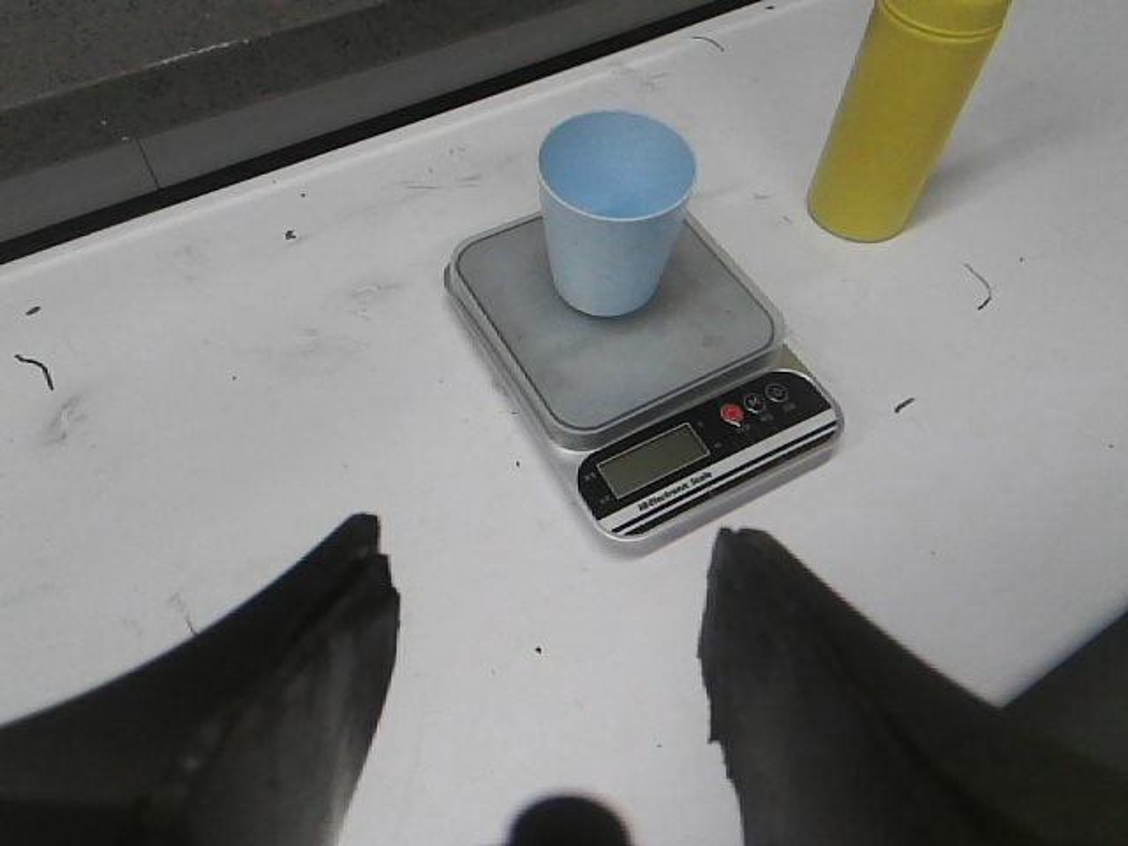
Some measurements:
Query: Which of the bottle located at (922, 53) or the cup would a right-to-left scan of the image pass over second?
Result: the cup
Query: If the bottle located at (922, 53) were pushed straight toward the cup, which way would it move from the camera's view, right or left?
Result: left
